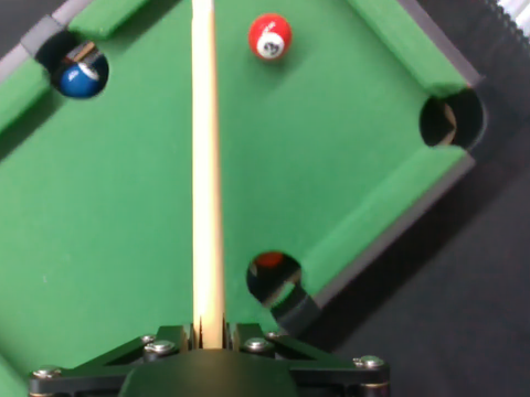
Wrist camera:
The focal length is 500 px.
[request] Looking at the blue ball at (81, 83), how wide is it? Say it as you would aloud.
[reply] two centimetres
[request] What's the depth to the pool ball at (271, 29)? Say it as you would aloud.
[reply] twenty-nine centimetres
[request] Please report the distance between the lens and the blue ball at (81, 83). Say it as you would aloud.
[reply] thirty centimetres
